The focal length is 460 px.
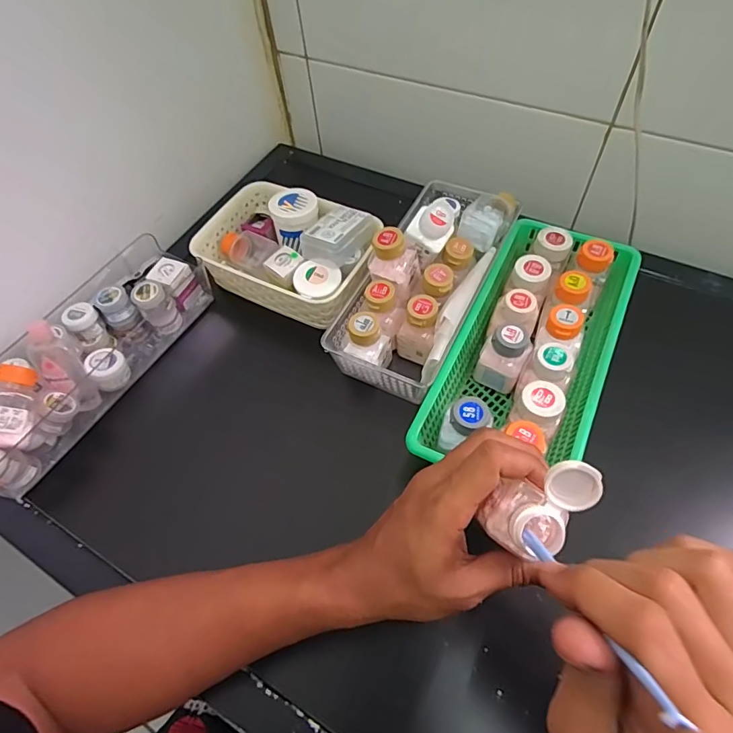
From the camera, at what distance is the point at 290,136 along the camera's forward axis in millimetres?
756

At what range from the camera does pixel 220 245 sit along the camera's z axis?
1.827 ft

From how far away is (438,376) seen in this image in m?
0.413

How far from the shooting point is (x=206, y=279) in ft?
1.730

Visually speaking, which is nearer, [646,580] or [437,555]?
[646,580]

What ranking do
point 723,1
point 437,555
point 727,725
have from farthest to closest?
point 723,1
point 437,555
point 727,725

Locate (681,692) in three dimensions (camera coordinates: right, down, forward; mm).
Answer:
(112, 116, 165)

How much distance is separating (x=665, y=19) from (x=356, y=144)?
1.030 metres

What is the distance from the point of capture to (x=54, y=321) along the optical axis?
478mm

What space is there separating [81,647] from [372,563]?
197 millimetres

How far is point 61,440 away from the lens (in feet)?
1.518

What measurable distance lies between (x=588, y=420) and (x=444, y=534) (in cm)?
18.0

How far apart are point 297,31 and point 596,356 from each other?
22.01 inches

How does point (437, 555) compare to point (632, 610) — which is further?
point (437, 555)

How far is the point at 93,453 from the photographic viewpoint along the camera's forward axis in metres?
0.480

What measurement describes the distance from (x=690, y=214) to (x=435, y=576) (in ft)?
2.769

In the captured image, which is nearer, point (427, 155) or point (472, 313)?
point (472, 313)

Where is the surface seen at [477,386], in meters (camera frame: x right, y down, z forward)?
(0.111, 0.020, 0.463)

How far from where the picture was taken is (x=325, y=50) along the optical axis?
64.7 cm

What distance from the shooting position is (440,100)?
0.769 metres

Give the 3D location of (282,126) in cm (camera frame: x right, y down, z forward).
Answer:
(-13.1, -37.6, 72.9)

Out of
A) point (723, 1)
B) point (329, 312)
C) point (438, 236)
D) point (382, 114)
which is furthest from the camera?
point (723, 1)

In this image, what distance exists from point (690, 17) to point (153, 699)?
1.685 meters
